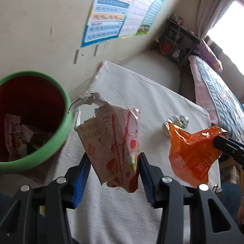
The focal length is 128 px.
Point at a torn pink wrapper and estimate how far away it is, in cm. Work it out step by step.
Position in the image: (113, 145)
Edge pixels: (83, 147), (139, 148)
Apparent size = sqrt((139 - 83)^2 + (148 - 147)^2) = 56 px
Actual size ≈ 4.8 cm
Depth = focal length * actual size / apparent size = 128 * 4.8 / 56 = 11.0 cm
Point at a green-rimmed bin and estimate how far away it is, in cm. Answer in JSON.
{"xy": [21, 126], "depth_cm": 30.6}
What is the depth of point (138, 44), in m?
1.333
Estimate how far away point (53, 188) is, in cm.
6.6
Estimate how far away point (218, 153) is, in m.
0.143
